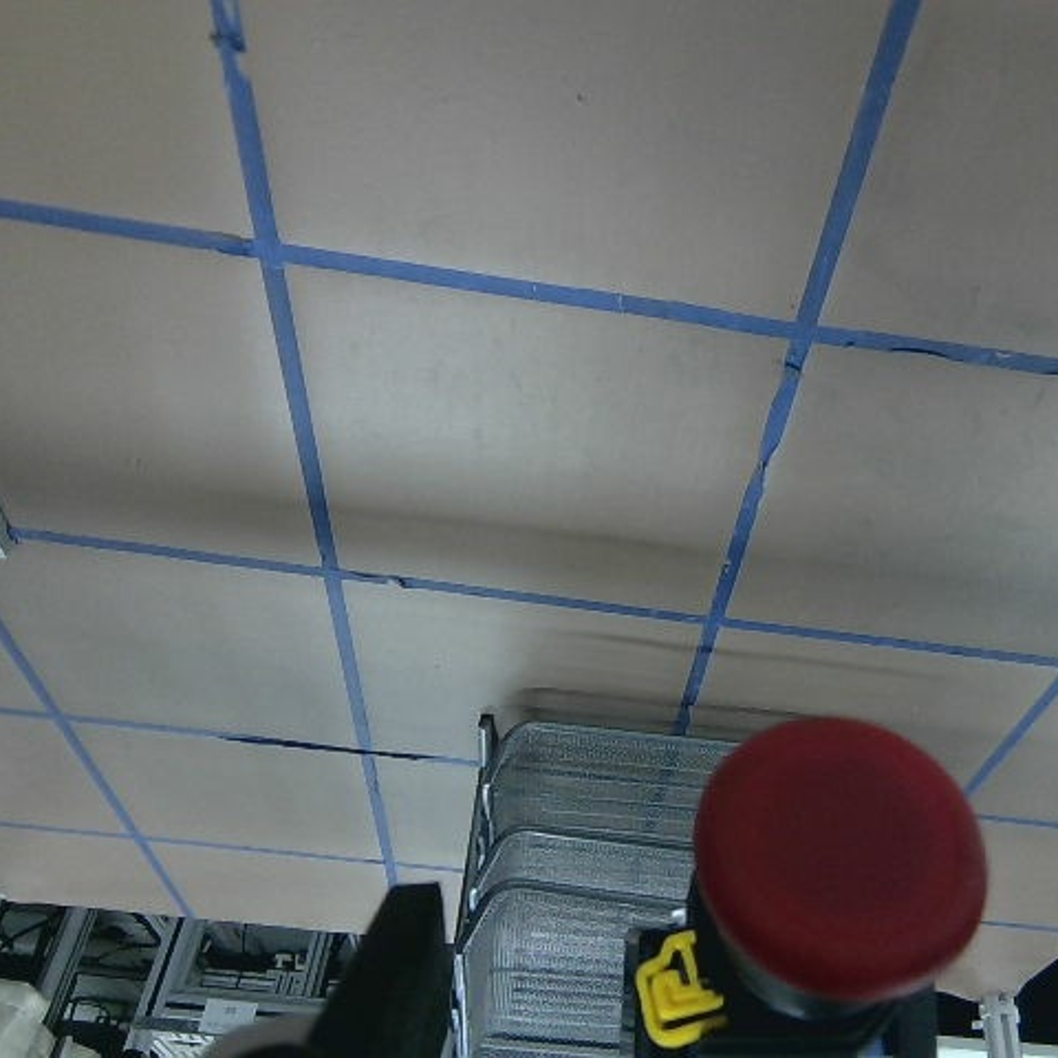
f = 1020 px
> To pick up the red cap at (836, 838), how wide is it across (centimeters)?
4.0
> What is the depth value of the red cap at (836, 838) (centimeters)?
14.3
